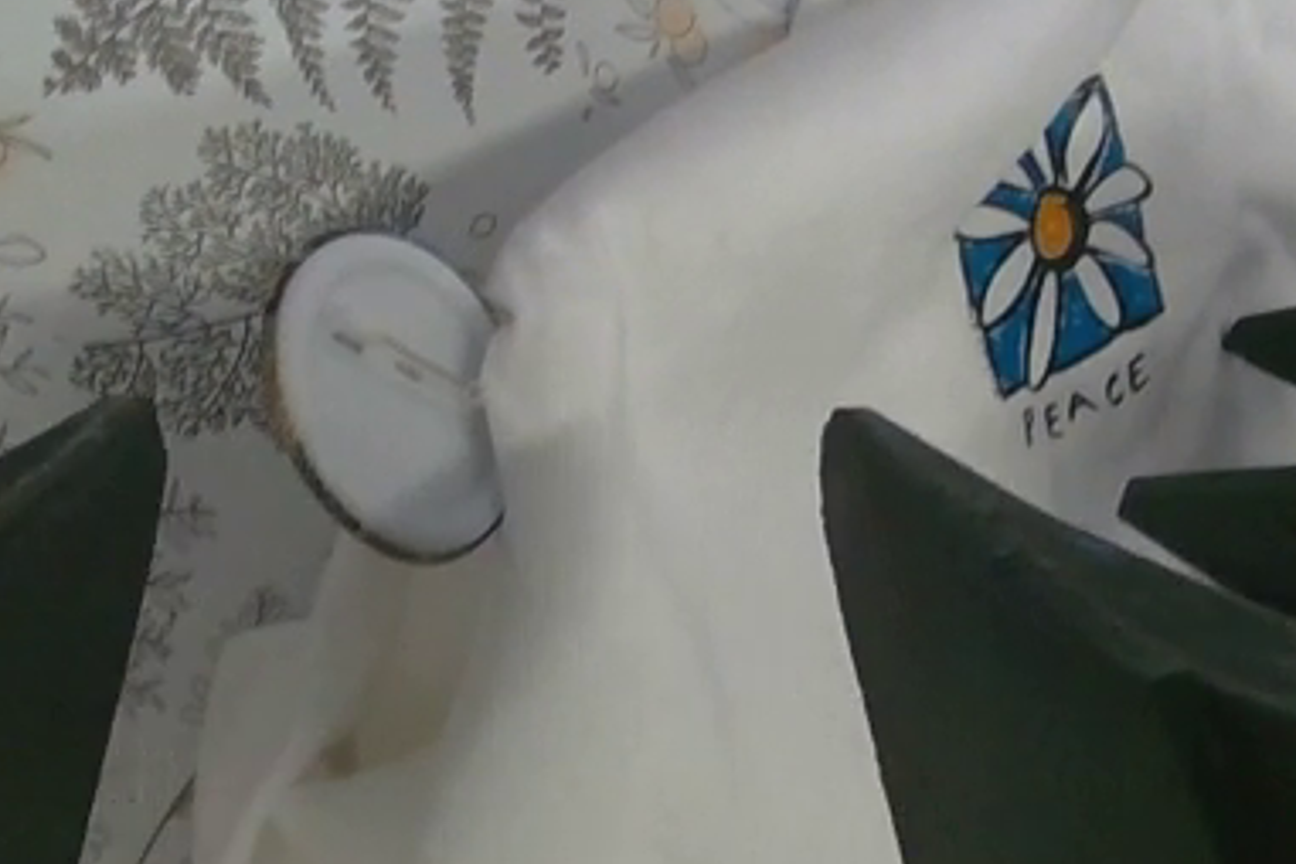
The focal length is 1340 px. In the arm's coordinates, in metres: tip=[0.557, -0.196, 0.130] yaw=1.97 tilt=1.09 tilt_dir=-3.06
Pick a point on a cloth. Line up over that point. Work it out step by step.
Cloth: pixel (542, 811)
Going straight down, the gripper lands at: (417, 432)
Offset right in the image ≈ 0.030 m
Offset up in the image ≈ -0.053 m
Image right, in the arm's axes = (cos(yaw), sin(yaw)) = (cos(1.97), sin(1.97)) = (-0.389, 0.921)
Image up, in the arm's axes = (-sin(yaw), cos(yaw)) = (-0.921, -0.389)
Move = offset right × image right + offset up × image up = 0.030 × (-0.389, 0.921) + (-0.053) × (-0.921, -0.389) = (0.037, 0.048) m
Goal = tip + move = (0.557, -0.196) + (0.037, 0.048) = (0.594, -0.148) m
Distance to move = √(0.037² + 0.048²) = 0.061 m
Lined up to begin with (within 0.02 m)? 0.061 ≥ 0.02, so no
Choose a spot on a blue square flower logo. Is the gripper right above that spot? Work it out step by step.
Blue square flower logo: pixel (1056, 256)
Going straight down, the gripper lands at: (417, 432)
Offset right in the image ≈ 0.231 m
Offset up in the image ≈ 0.049 m
Image right, in the arm's axes = (cos(yaw), sin(yaw)) = (cos(1.97), sin(1.97)) = (-0.389, 0.921)
Image up, in the arm's axes = (-sin(yaw), cos(yaw)) = (-0.921, -0.389)
Move = offset right × image right + offset up × image up = 0.231 × (-0.389, 0.921) + 0.049 × (-0.921, -0.389) = (-0.135, 0.194) m
Goal = tip + move = (0.557, -0.196) + (-0.135, 0.194) = (0.422, -0.002) m
Distance to move = √((-0.135)² + 0.194²) = 0.236 m
Lined up (within 0.02 m)? 0.236 ≥ 0.02, so no
